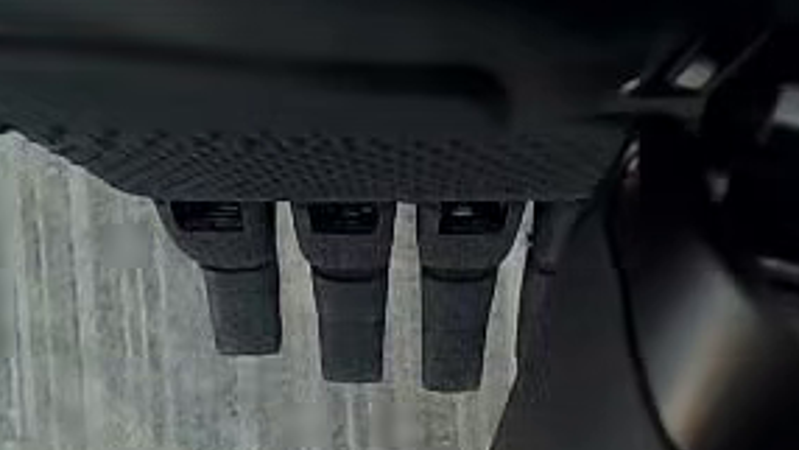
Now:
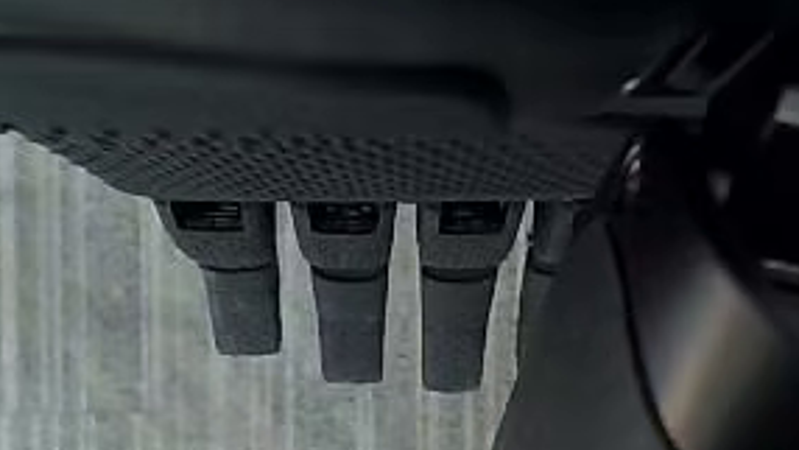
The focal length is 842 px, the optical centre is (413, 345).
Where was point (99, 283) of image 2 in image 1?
out of view
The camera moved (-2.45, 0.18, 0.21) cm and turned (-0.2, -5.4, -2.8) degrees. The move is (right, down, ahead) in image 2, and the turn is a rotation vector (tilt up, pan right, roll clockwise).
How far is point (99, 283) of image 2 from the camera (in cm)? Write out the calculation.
Match in image 1: out of view, so can't triangulate
Depth: about 55.7 cm
